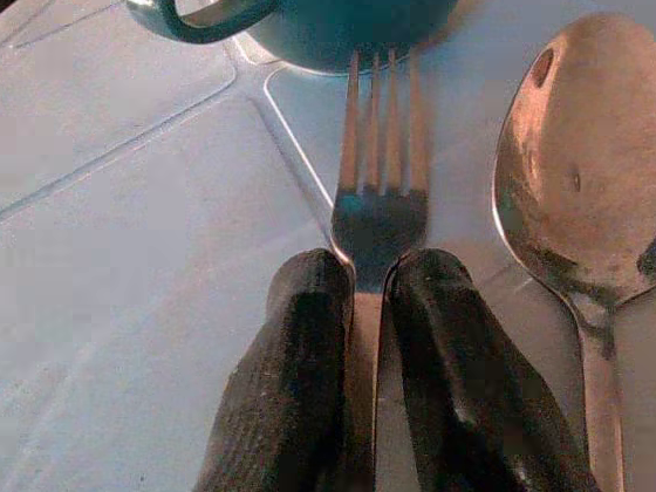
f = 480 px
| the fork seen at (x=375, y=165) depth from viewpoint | 11.8 cm |
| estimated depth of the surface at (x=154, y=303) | 11.2 cm |
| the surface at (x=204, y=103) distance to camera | 14.8 cm |
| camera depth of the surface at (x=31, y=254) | 12.7 cm |
